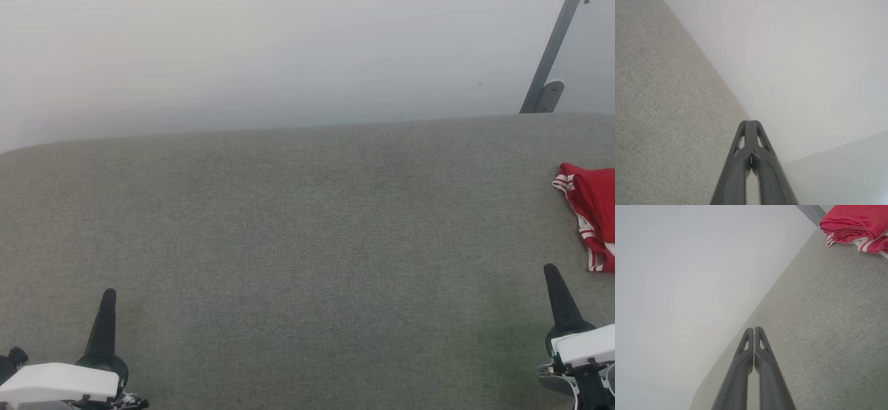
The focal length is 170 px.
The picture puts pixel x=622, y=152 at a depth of 15.3 centimeters.
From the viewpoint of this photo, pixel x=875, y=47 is 52.9 centimeters away.
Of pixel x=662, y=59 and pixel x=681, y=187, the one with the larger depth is pixel x=662, y=59.
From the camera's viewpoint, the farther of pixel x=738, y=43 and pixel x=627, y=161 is pixel x=738, y=43.
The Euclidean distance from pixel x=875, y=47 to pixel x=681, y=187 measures 63.3 centimeters.
